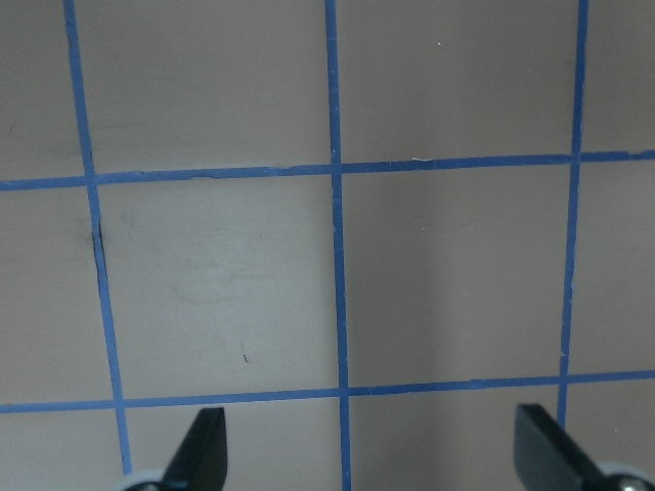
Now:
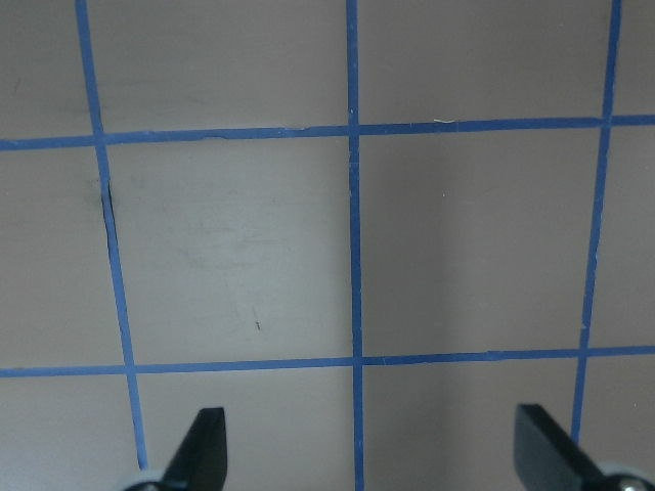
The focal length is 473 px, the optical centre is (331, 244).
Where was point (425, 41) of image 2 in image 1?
[402, 85]
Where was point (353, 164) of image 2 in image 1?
[336, 200]
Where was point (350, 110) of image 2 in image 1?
[332, 150]
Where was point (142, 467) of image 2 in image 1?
out of view
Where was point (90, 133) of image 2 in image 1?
[82, 174]
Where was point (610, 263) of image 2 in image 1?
[585, 292]
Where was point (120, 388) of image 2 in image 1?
[108, 422]
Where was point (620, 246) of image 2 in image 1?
[594, 275]
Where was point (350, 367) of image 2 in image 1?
[336, 398]
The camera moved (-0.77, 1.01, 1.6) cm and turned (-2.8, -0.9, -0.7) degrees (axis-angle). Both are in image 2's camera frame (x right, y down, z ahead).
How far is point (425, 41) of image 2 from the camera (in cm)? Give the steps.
In image 1: (402, 85)
Lens distortion: small
Without the rotation = (402, 85) rotated by (2.8, 0.9, 0.7) degrees = (413, 59)
Disparity in y = 59 - 41 = 18 px
Pixels from centre = 59 - 244 = -185 px
Depth = (focal length * move down - pixels from centre * move ahead) / disparity = (473 * 1.01 - (-185) * 1.6) / 18 = (477.73 - (-296)) / 18 = 773.73 / 18 = 43.0 cm
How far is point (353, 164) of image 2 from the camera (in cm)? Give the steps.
In image 1: (336, 200)
Lens distortion: small
Without the rotation = (336, 200) rotated by (2.8, 0.9, 0.7) degrees = (344, 177)
Disparity in y = 177 - 164 = 13 px
Pixels from centre = 177 - 244 = -67 px
Depth = (focal length * move down - pixels from centre * move ahead) / disparity = (473 * 1.01 - (-67) * 1.6) / 13 = (477.73 - (-107.2)) / 13 = 584.93 / 13 = 45.0 cm
